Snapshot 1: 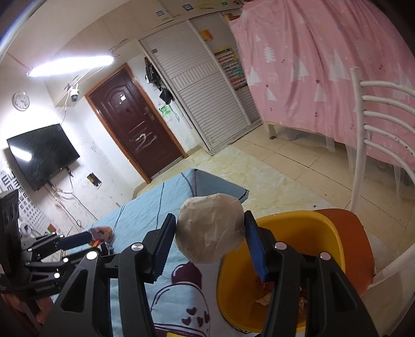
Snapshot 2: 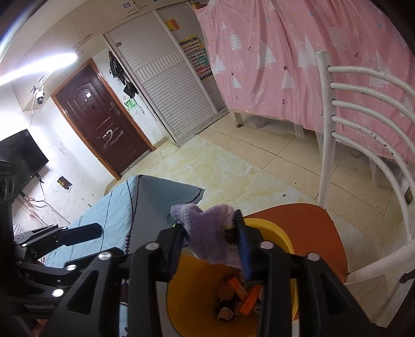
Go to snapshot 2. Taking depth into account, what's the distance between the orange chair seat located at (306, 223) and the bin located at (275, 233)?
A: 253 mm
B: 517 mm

A

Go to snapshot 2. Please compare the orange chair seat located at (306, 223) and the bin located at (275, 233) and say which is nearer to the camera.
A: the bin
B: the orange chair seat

A

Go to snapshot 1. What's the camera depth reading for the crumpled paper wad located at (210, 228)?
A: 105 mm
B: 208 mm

A

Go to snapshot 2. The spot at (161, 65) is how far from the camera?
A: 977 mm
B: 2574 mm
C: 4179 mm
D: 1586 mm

D

